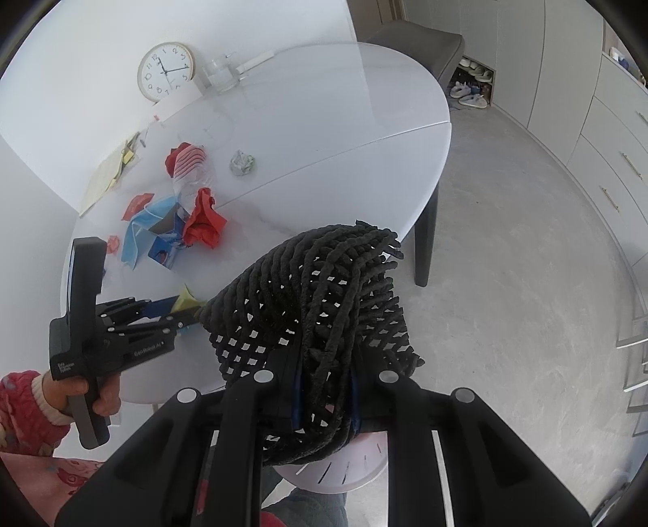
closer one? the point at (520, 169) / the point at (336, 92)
the point at (336, 92)
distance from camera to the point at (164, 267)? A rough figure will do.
around 31 cm
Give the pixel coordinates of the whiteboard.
whiteboard not found
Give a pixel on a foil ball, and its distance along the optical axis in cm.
(242, 162), 34 cm
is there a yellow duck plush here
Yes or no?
no
